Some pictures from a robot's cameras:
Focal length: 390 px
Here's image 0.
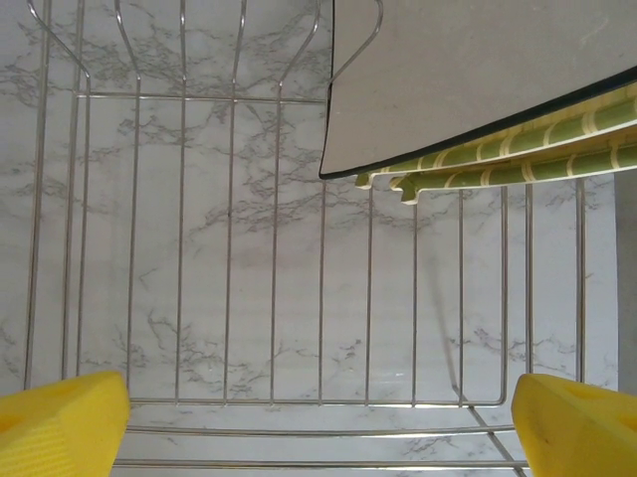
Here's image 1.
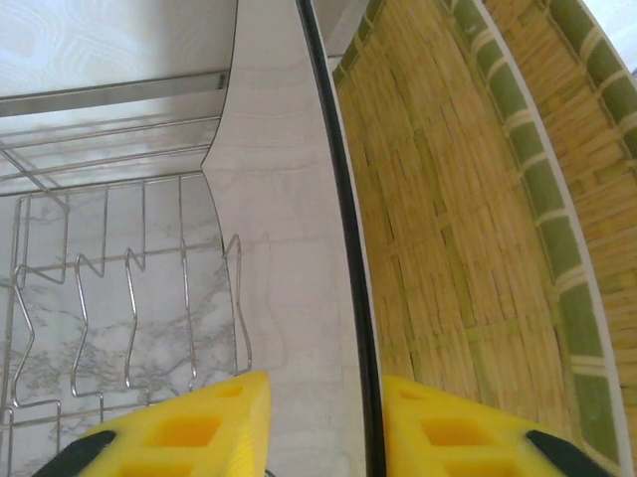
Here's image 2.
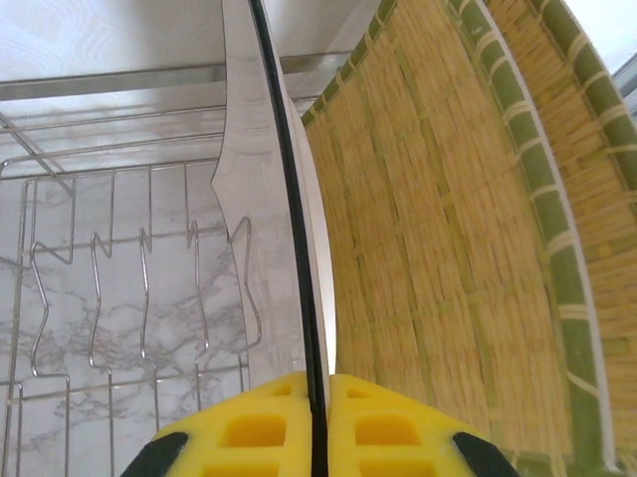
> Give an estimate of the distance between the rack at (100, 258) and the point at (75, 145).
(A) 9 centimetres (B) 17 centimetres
A
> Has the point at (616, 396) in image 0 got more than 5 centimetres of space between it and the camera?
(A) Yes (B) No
A
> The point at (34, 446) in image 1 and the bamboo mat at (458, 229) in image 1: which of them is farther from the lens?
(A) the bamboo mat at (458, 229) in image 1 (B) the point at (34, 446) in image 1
B
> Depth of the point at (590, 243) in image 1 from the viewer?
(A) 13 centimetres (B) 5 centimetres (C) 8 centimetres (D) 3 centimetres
A
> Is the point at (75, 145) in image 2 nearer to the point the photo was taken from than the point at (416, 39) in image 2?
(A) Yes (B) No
B
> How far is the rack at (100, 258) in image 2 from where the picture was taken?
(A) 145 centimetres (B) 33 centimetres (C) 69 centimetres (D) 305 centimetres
B
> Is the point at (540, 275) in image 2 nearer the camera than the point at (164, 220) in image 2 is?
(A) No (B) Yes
B
